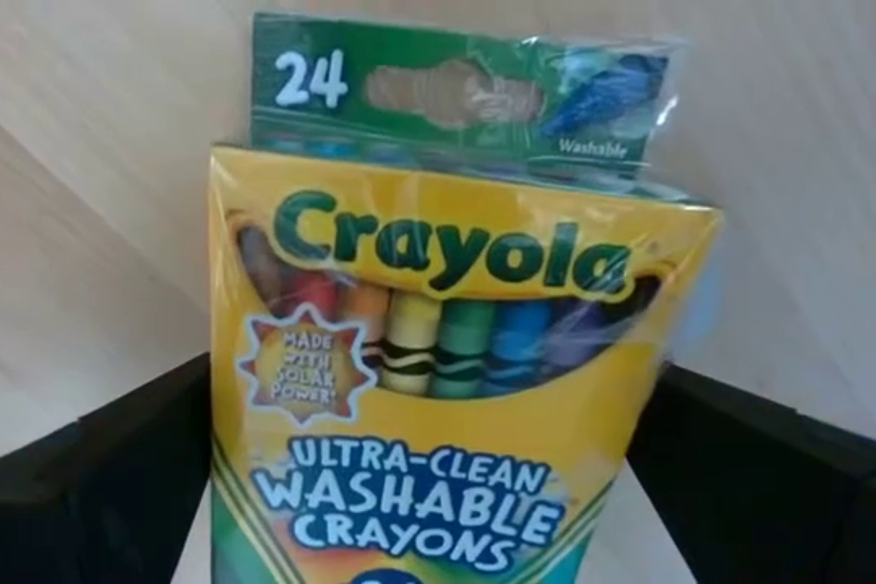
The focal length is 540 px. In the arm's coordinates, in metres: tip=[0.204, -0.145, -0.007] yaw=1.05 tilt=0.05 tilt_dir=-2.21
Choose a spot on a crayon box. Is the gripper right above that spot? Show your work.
Crayon box: pixel (252, 485)
Going straight down, the gripper lands at: (414, 385)
Error right in the picture ≈ -0.027 m
Error up in the picture ≈ -0.005 m
Picture right, in the arm's axes = (cos(yaw), sin(yaw)) = (cos(1.05), sin(1.05)) = (0.498, 0.867)
Picture up, in the arm's axes = (-sin(yaw), cos(yaw)) = (-0.867, 0.498)
Move = error right × picture right + error up × picture up = -0.027 × (0.498, 0.867) + (-0.005) × (-0.867, 0.498) = (-0.009, -0.026) m
New position = tip + move = (0.204, -0.145) + (-0.009, -0.026) = (0.195, -0.171) m
Distance to move = √((-0.009)² + (-0.026)²) = 0.028 m
Lined up (within 0.02 m)? 0.028 ≥ 0.02, so no
